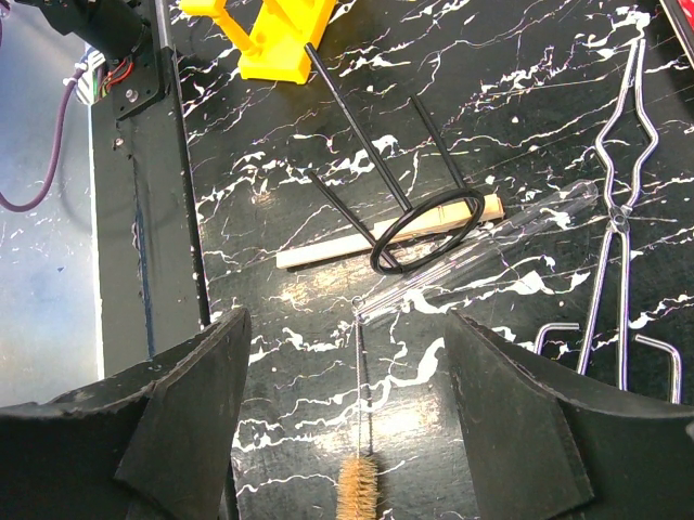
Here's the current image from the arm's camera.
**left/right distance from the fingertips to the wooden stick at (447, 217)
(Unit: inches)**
Right by 3 inches

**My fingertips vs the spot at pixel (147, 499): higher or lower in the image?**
Higher

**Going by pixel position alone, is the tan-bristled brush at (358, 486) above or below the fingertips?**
Below

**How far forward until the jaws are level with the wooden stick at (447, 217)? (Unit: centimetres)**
13 centimetres

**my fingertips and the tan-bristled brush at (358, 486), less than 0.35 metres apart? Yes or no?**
Yes

